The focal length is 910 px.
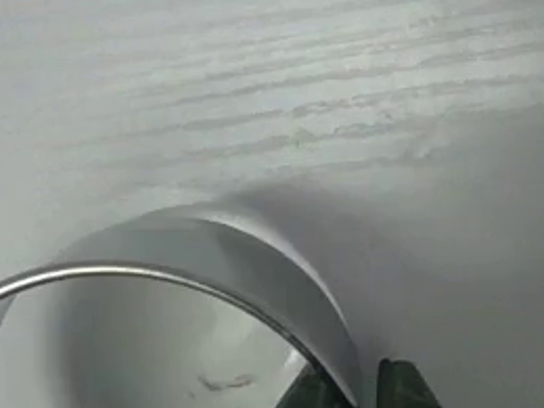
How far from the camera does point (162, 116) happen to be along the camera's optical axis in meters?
0.156

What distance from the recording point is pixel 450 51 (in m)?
0.138

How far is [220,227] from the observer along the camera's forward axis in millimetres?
156

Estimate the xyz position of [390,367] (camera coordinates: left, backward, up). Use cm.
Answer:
(-1.8, -13.6, -2.5)

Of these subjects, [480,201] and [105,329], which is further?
[105,329]

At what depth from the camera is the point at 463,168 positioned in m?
0.141

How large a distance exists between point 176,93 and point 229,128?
0.41 inches

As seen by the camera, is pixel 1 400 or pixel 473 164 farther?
pixel 1 400

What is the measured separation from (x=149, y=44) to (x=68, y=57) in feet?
0.050

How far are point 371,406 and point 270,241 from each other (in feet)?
0.107

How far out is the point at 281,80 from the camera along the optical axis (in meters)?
0.148

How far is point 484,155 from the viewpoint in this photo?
0.139 m

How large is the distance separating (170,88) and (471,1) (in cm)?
5.1

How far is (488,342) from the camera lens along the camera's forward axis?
14.5 cm

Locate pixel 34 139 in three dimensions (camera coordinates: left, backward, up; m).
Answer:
(0.041, -0.165, 0.011)

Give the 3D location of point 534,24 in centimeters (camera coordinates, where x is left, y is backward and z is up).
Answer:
(-3.9, -13.3, 2.7)

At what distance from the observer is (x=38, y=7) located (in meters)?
0.160

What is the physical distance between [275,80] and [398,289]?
0.039 m

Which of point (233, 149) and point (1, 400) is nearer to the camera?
point (233, 149)

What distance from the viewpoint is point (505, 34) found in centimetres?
13.5

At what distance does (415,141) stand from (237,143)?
0.098ft
